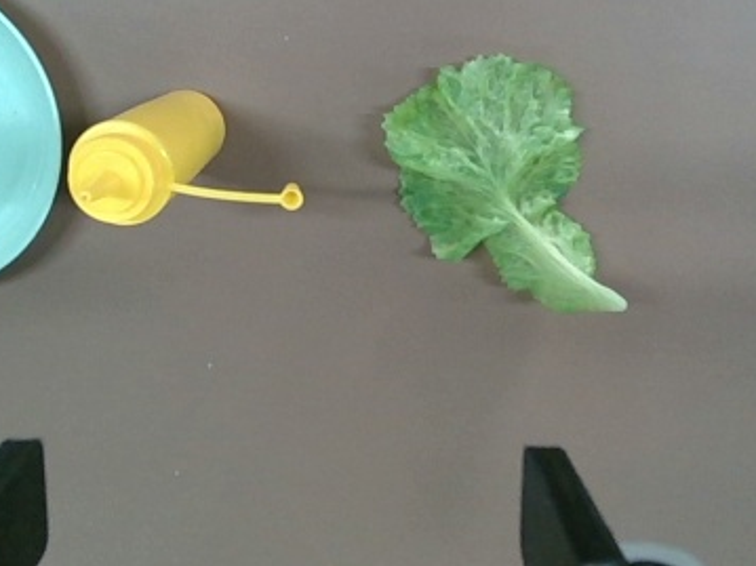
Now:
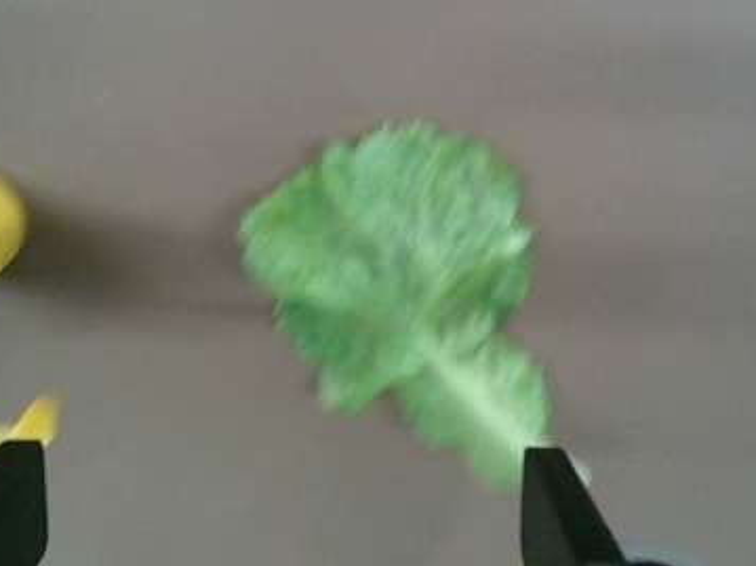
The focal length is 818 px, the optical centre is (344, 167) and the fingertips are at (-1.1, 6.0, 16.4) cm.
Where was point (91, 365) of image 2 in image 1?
[265, 236]
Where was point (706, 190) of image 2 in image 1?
[700, 103]
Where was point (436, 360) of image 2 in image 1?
[517, 219]
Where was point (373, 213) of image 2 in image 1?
[472, 114]
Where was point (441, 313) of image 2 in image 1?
[518, 190]
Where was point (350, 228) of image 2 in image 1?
[457, 125]
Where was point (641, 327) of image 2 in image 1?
[658, 204]
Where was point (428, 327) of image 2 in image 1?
[510, 197]
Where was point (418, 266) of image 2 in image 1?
[503, 151]
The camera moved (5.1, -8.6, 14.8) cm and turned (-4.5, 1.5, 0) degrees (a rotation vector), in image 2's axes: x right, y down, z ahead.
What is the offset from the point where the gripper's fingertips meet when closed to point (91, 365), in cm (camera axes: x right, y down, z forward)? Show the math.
In image 1: (265, 236)
Lens distortion: small
Corrected for the turn = (265, 236) rotated by (4.5, -1.5, 0) degrees = (244, 172)
Disparity in y = 172 - 365 = -193 px
Pixels from centre = 172 - 167 = 5 px
Depth = (focal length * move down - pixels from centre * move ahead) / disparity = (818 * (-8.6) - 5 * 14.8) / (-193) = (-7034.8 - 74) / (-193) = -7108.8 / (-193) = 36.8 cm
Right of the camera = (x - centre x) * depth / focal length = (91 - 344) * 36.8 / 818 = -11.4 cm
Down from the camera = (y - centre y) * depth / focal length = (365 - 167) * 36.8 / 818 = 8.9 cm
Offset = (right, down, depth) - fingertips = (-11.4, 8.9, 36.8) - (-1.1, 6.0, 16.4) = (-10.3, 2.9, 20.4) cm
Would the fingertips close on that exact spot? no
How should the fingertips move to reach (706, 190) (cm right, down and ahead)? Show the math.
In image 1: (700, 103)
Lens distortion: small
Corrected for the turn = (700, 103) rotated by (4.5, -1.5, 0) degrees = (678, 39)
Disparity in y = 39 - 190 = -151 px
Pixels from centre = 39 - 167 = -128 px
Depth = (focal length * move down - pixels from centre * move ahead) / disparity = (818 * (-8.6) - (-128) * 14.8) / (-151) = (-7034.8 - (-1894.4)) / (-151) = -5140.4 / (-151) = 34.0 cm
Right of the camera: about 15.2 cm
Down from the camera: about 1.0 cm
Offset = (right, down, depth) - fingertips = (15.2, 1.0, 34.0) - (-1.1, 6.0, 16.4) = (16.3, -5.0, 17.6) cm
Would the fingertips close on that exact spot? no
